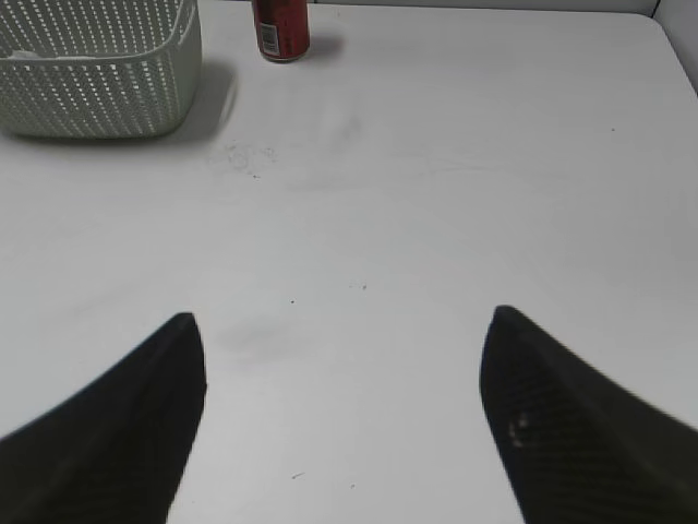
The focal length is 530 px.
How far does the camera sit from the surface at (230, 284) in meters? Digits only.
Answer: 0.386
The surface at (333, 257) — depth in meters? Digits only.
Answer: 0.402
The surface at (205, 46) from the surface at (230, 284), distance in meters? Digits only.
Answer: 0.333
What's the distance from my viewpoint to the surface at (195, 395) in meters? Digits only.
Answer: 0.113
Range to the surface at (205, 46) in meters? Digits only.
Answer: 0.596
